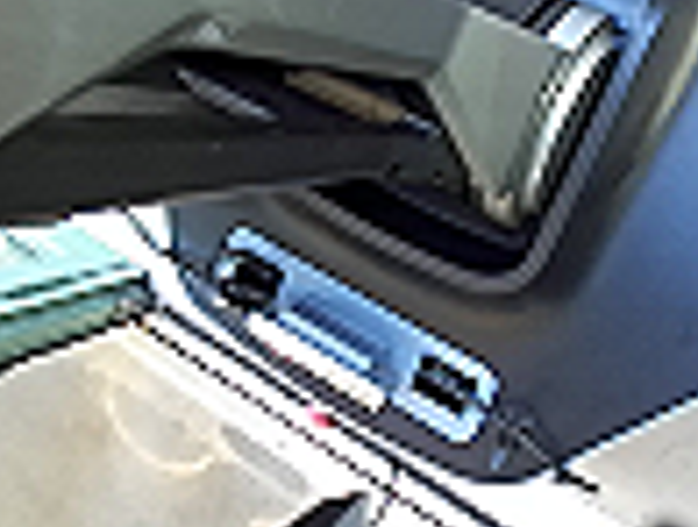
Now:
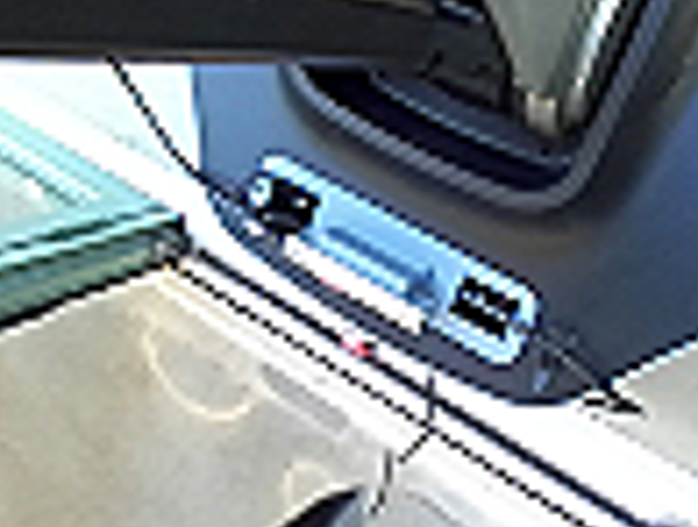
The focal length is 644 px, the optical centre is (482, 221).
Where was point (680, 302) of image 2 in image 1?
[635, 383]
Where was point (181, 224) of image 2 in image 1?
[146, 280]
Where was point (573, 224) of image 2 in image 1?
[530, 306]
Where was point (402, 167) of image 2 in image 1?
[368, 245]
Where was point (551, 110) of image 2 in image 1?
[508, 203]
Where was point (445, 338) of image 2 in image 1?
[409, 416]
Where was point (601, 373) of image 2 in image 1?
[557, 452]
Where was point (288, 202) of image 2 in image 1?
[253, 274]
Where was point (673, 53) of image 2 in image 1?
[622, 149]
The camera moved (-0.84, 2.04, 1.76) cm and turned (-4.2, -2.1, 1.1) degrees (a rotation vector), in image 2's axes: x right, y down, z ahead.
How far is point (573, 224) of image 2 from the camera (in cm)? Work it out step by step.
Match in image 1: (530, 306)
Lens distortion: small
With the camera's turn undone = (530, 306) rotated by (4.2, 2.1, -1.1) degrees = (555, 257)
Parallax in y = 257 − 224 = 33 px
Pixels from centre = 257 − 221 = 36 px
Depth = (focal length × move down − pixels from centre × move ahead) / parallax = (644 × 2.04 − 36 × 1.76) / 33 = (1313.76 − 63.36) / 33 = 1250.4 / 33 = 37.9 cm
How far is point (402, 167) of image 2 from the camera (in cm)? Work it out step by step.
Match in image 1: (368, 245)
Lens distortion: small
With the camera's turn undone = (368, 245) rotated by (4.2, 2.1, -1.1) degrees = (392, 200)
Parallax in y = 200 − 167 = 33 px
Pixels from centre = 200 − 221 = -21 px
Depth = (focal length × move down − pixels from centre × move ahead) / parallax = (644 × 2.04 − (-21) × 1.76) / 33 = (1313.76 − (-36.96)) / 33 = 1350.72 / 33 = 40.9 cm
